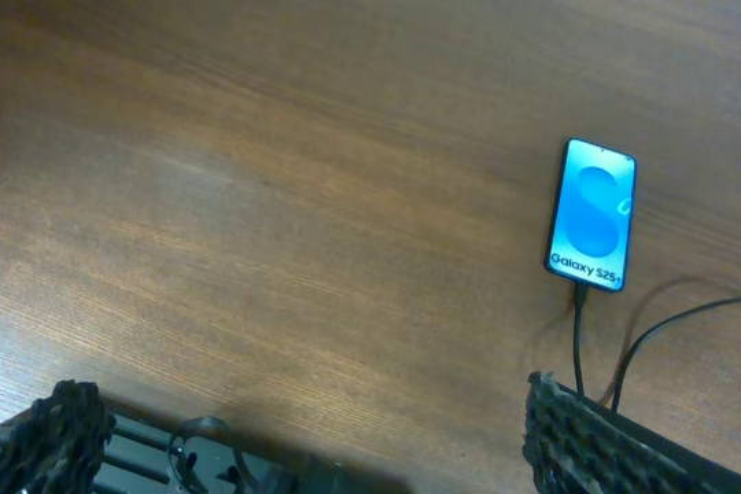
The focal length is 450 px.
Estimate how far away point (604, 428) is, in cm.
7.2
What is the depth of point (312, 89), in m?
0.468
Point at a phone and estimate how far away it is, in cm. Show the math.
Pixel: (587, 246)
Opposite edges: (555, 208), (630, 221)
Size in pixels = √((630 − 555)² + (221 − 208)²) = 76 px
Actual size ≈ 7.7 cm
Depth = focal length × actual size ÷ size in pixels = 450 × 7.7 ÷ 76 = 45.6 cm
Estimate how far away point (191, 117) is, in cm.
44.3
